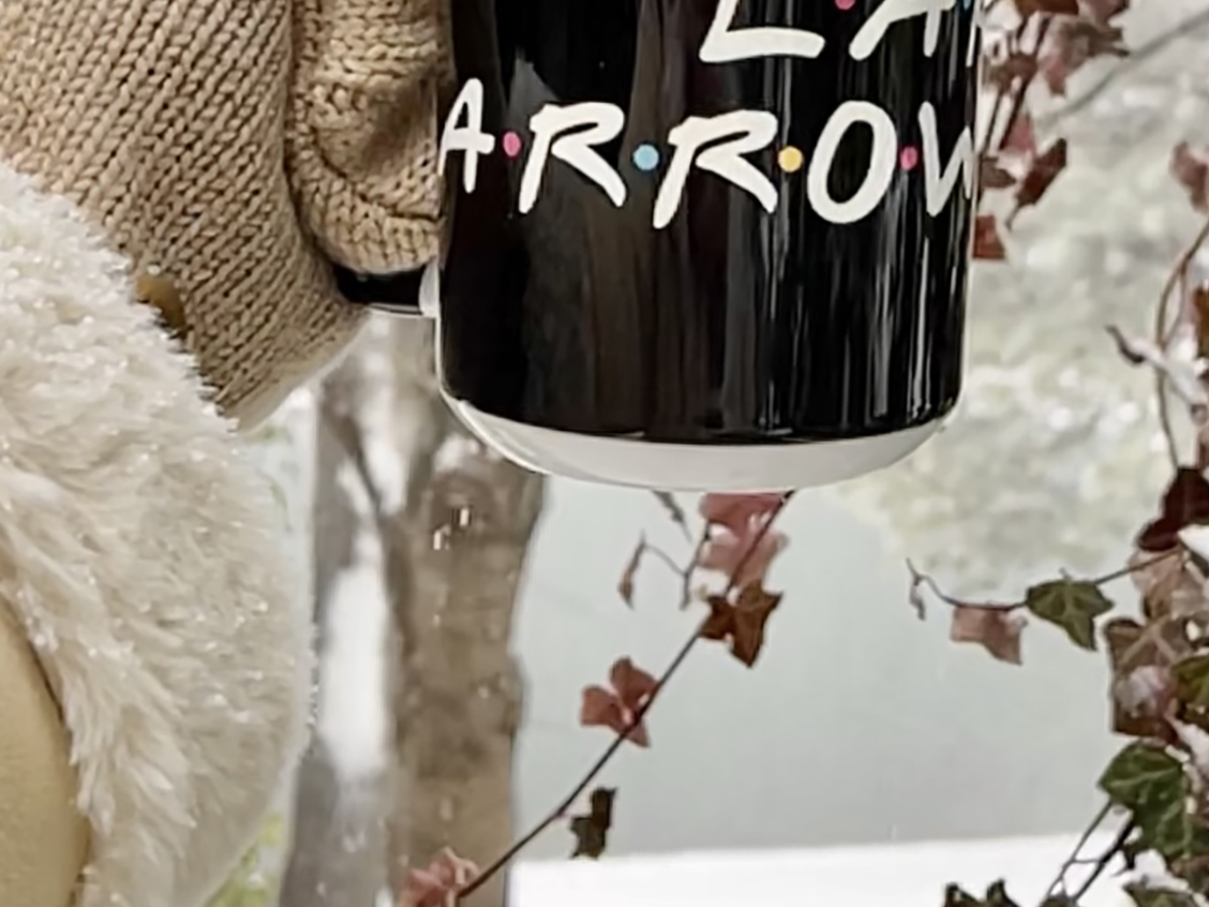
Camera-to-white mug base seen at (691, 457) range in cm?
approximately 40.2 centimeters
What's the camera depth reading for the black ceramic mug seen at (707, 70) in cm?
approximately 39.0 centimeters
